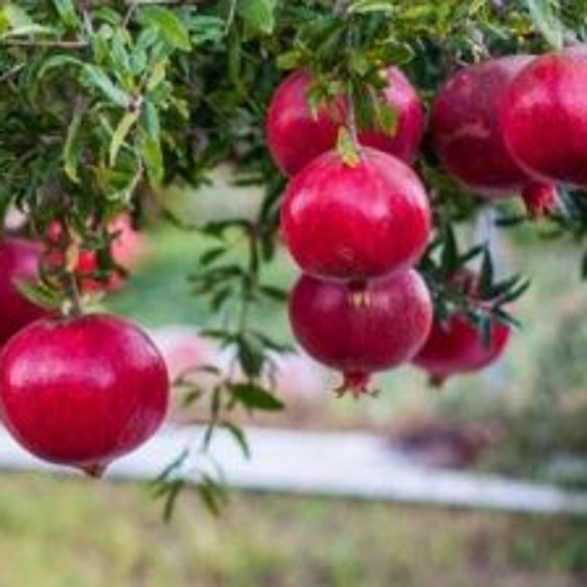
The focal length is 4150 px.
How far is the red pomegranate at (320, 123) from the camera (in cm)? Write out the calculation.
Opposite edges: (264, 128), (424, 110)
Physical size ~ 8.9 cm
Apparent size = sqrt((424 - 264)**2 + (128 - 110)**2) = 161 px
Distance = focal length * physical size / apparent size = 4150 * 8.9 / 161 = 229.4 cm
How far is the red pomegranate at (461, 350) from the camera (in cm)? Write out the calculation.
Opposite edges: (413, 363), (509, 326)
Physical size ~ 6.5 cm
Apparent size = sqrt((509 - 413)**2 + (363 - 326)**2) = 103 px
Distance = focal length * physical size / apparent size = 4150 * 6.5 / 103 = 261.9 cm
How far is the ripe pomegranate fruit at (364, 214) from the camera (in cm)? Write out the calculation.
Opposite edges: (280, 214), (431, 214)
Physical size ~ 8.2 cm
Apparent size = 431 - 280 = 151 px
Distance = focal length * physical size / apparent size = 4150 * 8.2 / 151 = 225.4 cm
